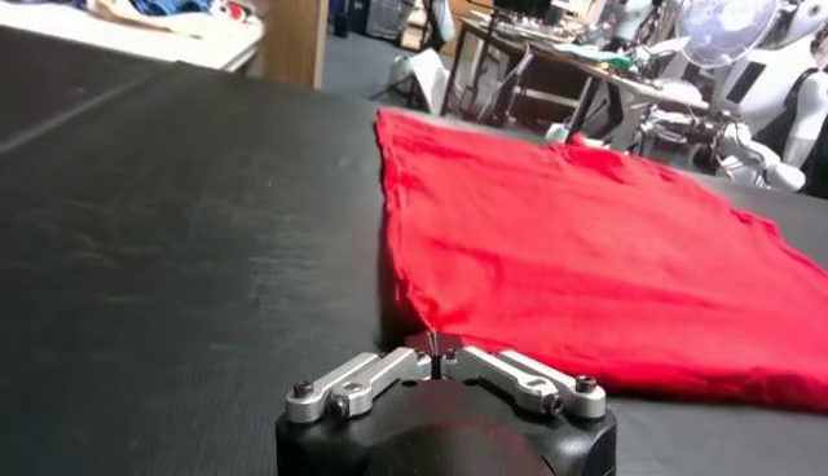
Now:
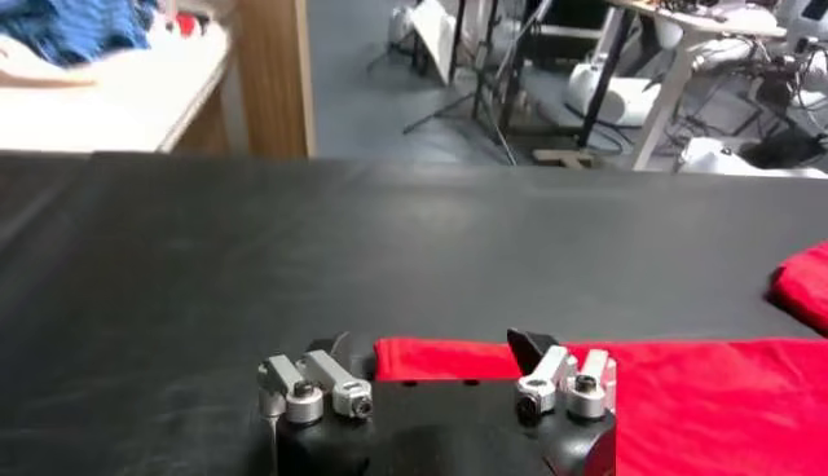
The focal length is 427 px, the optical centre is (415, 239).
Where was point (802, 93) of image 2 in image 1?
[725, 160]
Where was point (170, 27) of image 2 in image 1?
[223, 9]
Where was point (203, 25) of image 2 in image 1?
[247, 15]
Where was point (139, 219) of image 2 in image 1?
[209, 92]
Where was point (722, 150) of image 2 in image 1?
hidden
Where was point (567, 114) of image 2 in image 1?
hidden
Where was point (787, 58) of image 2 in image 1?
[707, 125]
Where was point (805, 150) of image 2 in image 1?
hidden
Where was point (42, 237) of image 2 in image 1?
[151, 88]
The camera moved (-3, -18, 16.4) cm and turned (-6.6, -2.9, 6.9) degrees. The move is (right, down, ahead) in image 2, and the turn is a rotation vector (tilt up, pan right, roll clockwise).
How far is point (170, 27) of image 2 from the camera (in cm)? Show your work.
In image 1: (223, 9)
Lens distortion: small
Without the rotation = (223, 9) rotated by (6.6, 2.9, -6.9) degrees = (206, -27)
Disparity in y = -27 - 27 = -54 px
Pixels from centre = -27 - 239 = -266 px
Depth = (focal length * move down - pixels from centre * move ahead) / disparity = (427 * (-18) - (-266) * 16.4) / (-54) = (-7686 - (-4362.4)) / (-54) = -3323.6 / (-54) = 61.5 cm
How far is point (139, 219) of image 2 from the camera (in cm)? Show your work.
In image 1: (209, 92)
Lens distortion: small
Without the rotation = (209, 92) rotated by (6.6, 2.9, -6.9) degrees = (207, 65)
Disparity in y = 65 - 219 = -154 px
Pixels from centre = 65 - 239 = -174 px
Depth = (focal length * move down - pixels from centre * move ahead) / disparity = (427 * (-18) - (-174) * 16.4) / (-154) = (-7686 - (-2853.6)) / (-154) = -4832.4 / (-154) = 31.4 cm
